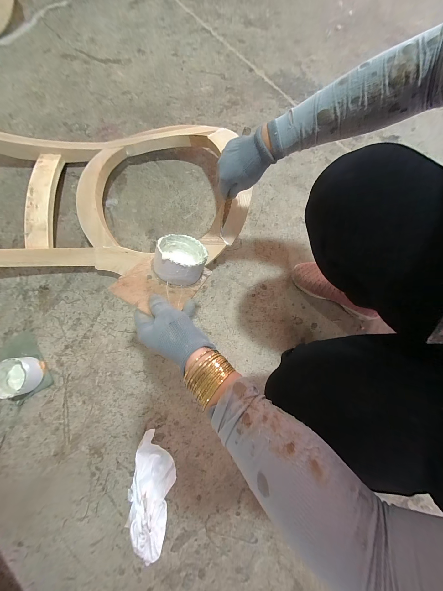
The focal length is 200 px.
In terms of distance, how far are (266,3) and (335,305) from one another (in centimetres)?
124.2

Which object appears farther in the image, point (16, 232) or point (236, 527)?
point (16, 232)

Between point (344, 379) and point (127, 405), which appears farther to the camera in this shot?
point (127, 405)

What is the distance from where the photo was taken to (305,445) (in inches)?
6.83

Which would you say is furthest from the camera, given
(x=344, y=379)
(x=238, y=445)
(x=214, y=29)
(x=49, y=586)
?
(x=214, y=29)

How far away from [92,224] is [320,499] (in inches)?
25.49

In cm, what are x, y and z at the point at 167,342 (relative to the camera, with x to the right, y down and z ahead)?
(-6.3, 5.5, 23.7)

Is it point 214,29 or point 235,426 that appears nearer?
point 235,426

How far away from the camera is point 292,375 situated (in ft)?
1.21

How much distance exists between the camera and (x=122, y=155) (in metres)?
0.60

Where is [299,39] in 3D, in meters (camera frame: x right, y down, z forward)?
(0.289, -0.956, 0.762)

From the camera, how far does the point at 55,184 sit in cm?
57.3

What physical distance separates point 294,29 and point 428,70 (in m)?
0.93

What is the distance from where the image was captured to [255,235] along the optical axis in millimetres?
590

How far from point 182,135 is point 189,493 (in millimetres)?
907

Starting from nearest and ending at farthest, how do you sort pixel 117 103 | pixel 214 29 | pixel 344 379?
1. pixel 344 379
2. pixel 117 103
3. pixel 214 29

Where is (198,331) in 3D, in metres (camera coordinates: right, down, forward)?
(-0.029, 0.045, 0.258)

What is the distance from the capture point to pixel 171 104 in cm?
69.0

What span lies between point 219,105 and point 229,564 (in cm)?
124.2

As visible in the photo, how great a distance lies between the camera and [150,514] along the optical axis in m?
0.44

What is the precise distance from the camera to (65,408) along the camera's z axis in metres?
0.50

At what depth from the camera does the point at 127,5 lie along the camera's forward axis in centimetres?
80.6

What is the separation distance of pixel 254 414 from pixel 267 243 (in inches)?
18.99
